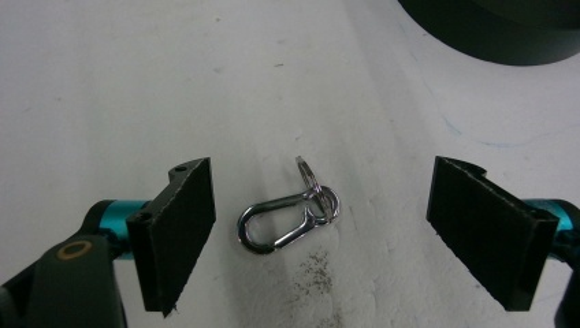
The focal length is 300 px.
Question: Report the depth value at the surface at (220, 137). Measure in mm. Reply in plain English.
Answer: The camera sees the surface at (220, 137) at a depth of 148 millimetres.

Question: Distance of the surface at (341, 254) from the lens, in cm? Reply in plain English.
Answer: Relative to the camera, the surface at (341, 254) sits at a depth of 13.7 centimetres.

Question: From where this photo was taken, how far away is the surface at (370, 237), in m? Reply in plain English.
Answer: In camera coordinates, the surface at (370, 237) has a depth of 0.140 metres.

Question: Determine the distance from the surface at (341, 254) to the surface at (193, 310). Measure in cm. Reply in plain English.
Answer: The distance from the surface at (341, 254) to the surface at (193, 310) is 6.9 centimetres.

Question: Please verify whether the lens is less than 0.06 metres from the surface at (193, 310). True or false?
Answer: false

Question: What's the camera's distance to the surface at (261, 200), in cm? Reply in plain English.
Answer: The surface at (261, 200) sits 14.1 centimetres from the camera.

